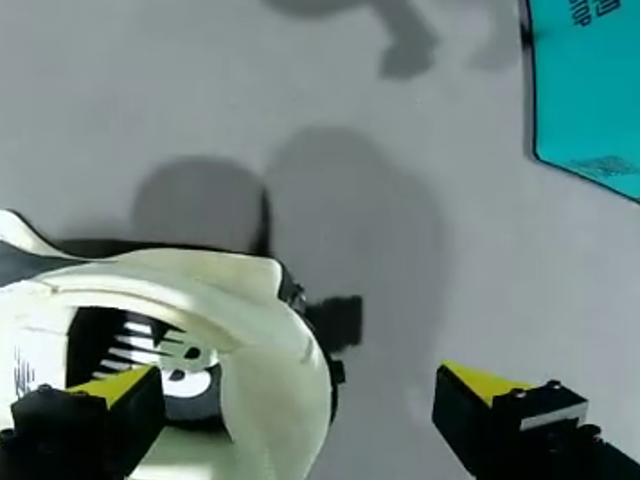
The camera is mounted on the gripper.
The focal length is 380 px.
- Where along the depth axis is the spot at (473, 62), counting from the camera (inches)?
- 8.4 inches
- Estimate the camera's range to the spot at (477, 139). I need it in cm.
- 21.5 centimeters
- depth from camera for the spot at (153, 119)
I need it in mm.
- 181 millimeters
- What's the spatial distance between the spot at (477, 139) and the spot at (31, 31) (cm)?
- 29.1 centimeters
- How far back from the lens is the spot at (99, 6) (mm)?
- 170 millimeters
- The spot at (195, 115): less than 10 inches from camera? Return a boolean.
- True
